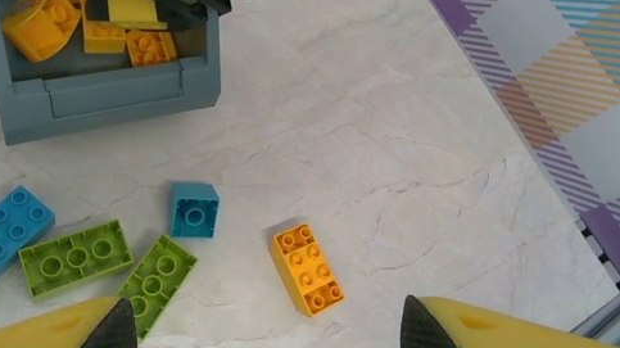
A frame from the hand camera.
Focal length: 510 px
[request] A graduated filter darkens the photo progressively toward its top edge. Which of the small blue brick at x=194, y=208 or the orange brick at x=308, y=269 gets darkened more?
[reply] The small blue brick
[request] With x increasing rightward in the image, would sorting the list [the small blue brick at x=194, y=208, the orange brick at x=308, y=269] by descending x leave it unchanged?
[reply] No
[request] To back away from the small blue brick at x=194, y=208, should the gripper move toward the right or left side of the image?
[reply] Right
